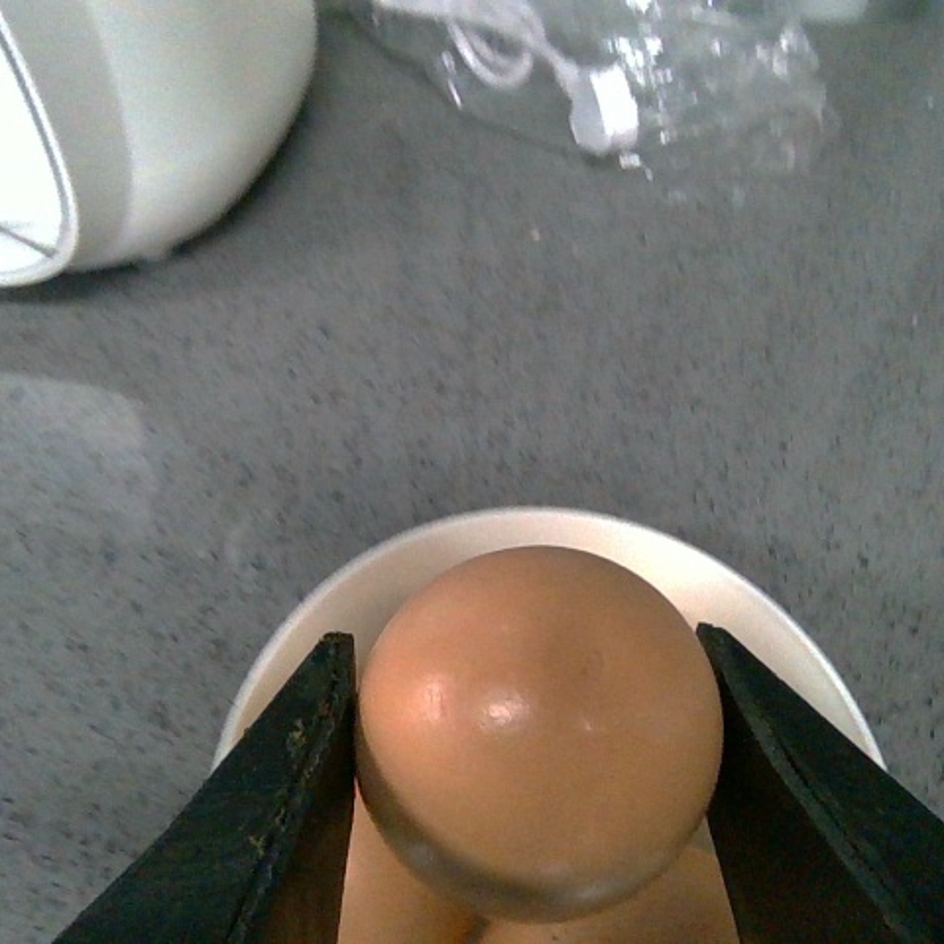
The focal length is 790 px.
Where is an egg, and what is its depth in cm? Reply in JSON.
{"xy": [539, 699], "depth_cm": 8.0}
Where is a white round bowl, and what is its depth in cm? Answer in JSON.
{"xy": [354, 600], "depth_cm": 15.7}
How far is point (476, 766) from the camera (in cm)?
8.0
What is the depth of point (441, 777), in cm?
8.1
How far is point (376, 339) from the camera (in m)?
0.27
